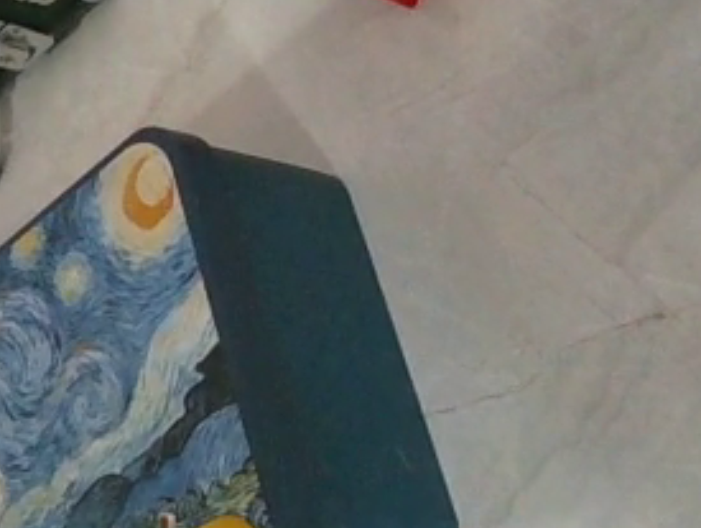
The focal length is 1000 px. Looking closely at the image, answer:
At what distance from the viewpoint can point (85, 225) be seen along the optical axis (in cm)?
27.2

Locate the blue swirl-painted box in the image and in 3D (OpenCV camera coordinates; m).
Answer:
(98, 355), at (-0.068, 0.025, 0.265)

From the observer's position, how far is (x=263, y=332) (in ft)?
0.805

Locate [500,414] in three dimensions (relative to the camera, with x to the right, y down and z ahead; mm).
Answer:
(39, 40, 276)

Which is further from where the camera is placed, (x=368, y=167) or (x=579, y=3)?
(x=368, y=167)

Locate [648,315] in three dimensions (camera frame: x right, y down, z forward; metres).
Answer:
(0.070, 0.012, 0.255)

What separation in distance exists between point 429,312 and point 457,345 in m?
0.013

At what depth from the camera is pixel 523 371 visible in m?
0.274

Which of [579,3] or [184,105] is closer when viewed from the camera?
[579,3]

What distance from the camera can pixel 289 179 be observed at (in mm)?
288

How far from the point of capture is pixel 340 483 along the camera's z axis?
9.54 inches

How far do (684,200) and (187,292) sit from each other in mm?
119

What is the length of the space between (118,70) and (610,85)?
0.200 metres

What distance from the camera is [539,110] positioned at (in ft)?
0.911

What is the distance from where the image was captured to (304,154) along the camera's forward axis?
32.6 centimetres

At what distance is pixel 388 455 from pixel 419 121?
9.8cm

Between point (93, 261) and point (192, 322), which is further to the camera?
point (93, 261)

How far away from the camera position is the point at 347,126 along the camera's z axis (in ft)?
1.038
